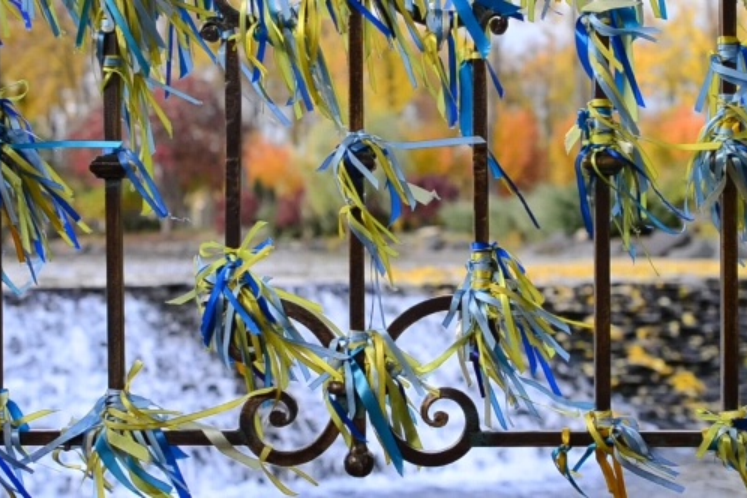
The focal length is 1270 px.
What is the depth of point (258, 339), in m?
1.22
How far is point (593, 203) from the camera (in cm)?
123.0
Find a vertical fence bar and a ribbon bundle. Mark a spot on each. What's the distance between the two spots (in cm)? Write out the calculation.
Vertical fence bar: at (354, 252), depth ≈ 122.9 cm
Ribbon bundle: at (15, 179), depth ≈ 122.2 cm
Difference across the image ≈ 33.3 cm
Depth difference = 122.9 − 122.2 = 0.7 cm
Straight-line distance = √(difference across the image² + depth difference²) = √(33.3² + 0.7²) = 33.3 cm
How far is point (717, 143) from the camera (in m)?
1.21
